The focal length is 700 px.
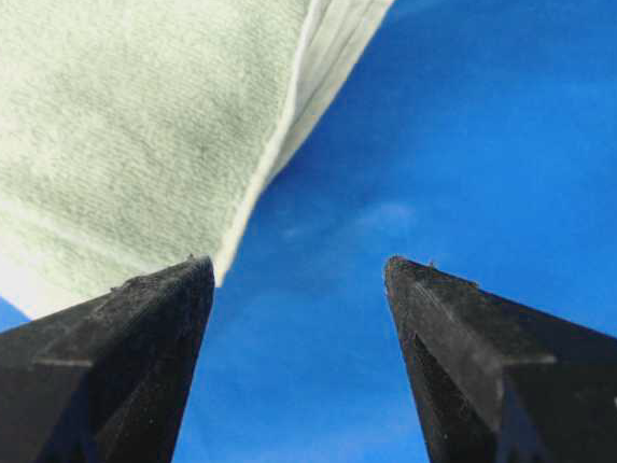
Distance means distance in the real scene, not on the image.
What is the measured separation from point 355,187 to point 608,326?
0.456 ft

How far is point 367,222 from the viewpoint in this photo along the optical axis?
0.337 meters

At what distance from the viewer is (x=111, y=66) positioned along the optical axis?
30.5 centimetres

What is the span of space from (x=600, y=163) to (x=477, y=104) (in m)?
0.068

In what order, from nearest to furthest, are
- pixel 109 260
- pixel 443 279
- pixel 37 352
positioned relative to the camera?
pixel 37 352, pixel 443 279, pixel 109 260

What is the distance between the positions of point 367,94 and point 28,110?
0.157 m

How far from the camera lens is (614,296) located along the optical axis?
0.338 meters

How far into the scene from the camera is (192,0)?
0.307 m

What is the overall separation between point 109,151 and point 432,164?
152 millimetres

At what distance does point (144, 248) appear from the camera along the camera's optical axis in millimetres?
291

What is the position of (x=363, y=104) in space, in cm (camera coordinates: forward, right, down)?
(34.6, 2.7, -6.2)

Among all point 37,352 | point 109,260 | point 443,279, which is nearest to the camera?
point 37,352

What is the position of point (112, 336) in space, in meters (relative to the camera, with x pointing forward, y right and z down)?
(0.099, -0.028, 0.015)

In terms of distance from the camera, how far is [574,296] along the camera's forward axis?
337mm

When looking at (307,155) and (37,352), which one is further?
(307,155)

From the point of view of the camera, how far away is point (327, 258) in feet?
1.091

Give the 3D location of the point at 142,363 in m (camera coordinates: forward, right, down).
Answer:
(0.107, -0.026, 0.020)

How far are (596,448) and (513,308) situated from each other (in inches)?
1.43

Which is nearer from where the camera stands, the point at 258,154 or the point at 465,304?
the point at 465,304

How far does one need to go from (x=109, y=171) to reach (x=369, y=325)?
137 mm

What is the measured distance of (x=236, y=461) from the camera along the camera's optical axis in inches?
12.39

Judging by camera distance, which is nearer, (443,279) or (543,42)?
(443,279)

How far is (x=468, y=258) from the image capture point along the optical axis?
1.105ft
